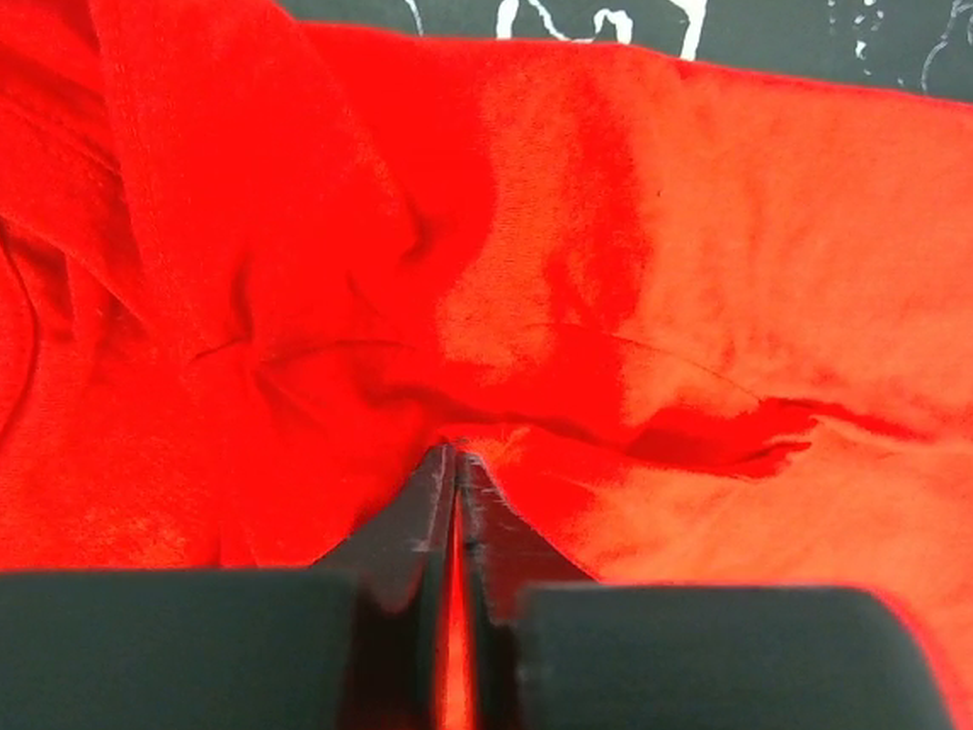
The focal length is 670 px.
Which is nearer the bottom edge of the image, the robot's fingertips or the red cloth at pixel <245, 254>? The robot's fingertips are nearer the bottom of the image than the red cloth at pixel <245, 254>.
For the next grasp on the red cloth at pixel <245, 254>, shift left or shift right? The red cloth at pixel <245, 254>? left.
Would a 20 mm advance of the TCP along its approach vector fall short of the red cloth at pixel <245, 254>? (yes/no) yes
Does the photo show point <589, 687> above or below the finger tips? Point <589, 687> appears below the finger tips in the photo.
